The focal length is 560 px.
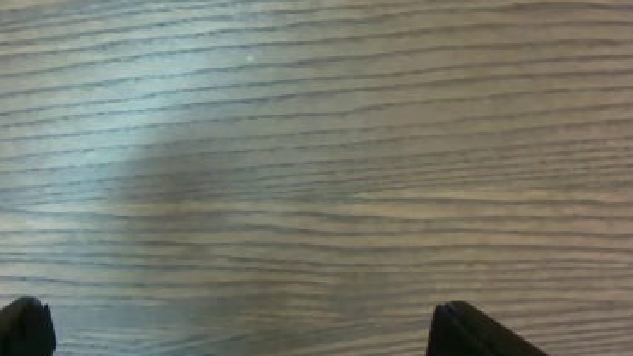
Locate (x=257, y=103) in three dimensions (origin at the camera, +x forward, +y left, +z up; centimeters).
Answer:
(30.2, 3.3, 4.1)

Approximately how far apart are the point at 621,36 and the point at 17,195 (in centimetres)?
36.4

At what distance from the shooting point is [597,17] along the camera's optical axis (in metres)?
0.35

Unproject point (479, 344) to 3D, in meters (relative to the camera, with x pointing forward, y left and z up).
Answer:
(0.083, -0.022, -0.023)

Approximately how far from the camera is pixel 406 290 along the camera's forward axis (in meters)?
0.33

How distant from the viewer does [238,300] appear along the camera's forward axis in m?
0.31

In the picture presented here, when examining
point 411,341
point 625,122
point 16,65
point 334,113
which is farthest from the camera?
point 625,122

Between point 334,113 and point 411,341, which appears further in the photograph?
point 411,341

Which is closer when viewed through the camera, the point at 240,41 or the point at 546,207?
the point at 240,41

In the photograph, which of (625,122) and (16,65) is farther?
(625,122)

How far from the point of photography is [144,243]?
29.1cm

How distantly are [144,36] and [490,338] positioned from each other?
25.1 centimetres

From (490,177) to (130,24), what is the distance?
0.730ft

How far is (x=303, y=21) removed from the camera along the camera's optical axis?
1.002 ft

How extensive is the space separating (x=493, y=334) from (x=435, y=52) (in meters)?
0.27

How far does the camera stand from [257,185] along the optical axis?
12.01 inches

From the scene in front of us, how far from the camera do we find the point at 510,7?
33.8 cm

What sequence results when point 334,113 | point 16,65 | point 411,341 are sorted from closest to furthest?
point 16,65, point 334,113, point 411,341

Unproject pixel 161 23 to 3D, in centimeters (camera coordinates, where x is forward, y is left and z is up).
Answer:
(28.4, 8.3, 8.3)

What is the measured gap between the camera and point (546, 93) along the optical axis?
0.35 m

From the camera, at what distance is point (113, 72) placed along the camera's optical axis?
0.917 ft

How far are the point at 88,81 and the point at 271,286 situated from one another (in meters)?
0.15
